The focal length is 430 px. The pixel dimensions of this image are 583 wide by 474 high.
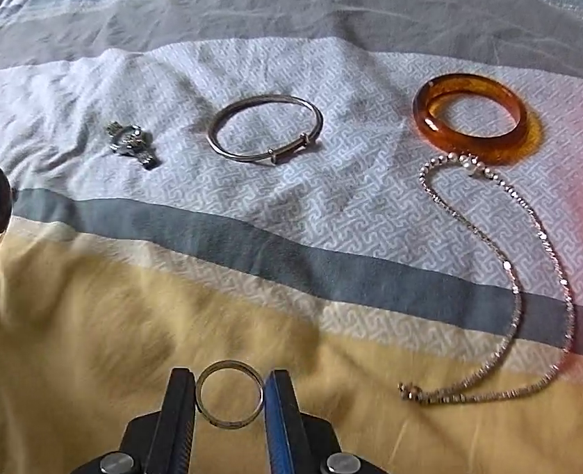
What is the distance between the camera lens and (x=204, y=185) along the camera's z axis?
225 mm

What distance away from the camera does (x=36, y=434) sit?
148 millimetres

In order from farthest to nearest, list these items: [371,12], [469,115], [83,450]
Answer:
[371,12] > [469,115] > [83,450]

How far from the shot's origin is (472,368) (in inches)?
6.13

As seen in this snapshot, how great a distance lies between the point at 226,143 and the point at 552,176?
190mm

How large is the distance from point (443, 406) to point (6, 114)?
421 millimetres

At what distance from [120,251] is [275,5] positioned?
0.276 metres

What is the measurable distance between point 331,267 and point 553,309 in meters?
0.105

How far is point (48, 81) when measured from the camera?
0.355 meters

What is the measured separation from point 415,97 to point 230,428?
21.5cm

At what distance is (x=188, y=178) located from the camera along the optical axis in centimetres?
23.0

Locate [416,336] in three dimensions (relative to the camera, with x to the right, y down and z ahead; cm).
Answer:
(5.2, 3.9, 16.7)

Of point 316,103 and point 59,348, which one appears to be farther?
point 316,103

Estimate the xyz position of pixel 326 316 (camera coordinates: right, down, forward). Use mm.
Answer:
(15, 33, 176)

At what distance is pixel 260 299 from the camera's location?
0.183 m

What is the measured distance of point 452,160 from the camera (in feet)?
0.728

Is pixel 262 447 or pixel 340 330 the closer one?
pixel 262 447

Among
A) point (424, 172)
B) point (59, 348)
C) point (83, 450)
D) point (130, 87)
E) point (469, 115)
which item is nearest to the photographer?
point (83, 450)

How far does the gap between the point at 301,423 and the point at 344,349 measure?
0.079 metres

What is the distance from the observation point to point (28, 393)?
16.1 centimetres

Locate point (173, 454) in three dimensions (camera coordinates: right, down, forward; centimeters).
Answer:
(-2.3, 4.4, 7.6)

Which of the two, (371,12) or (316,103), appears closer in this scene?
(316,103)

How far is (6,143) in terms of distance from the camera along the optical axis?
0.981ft
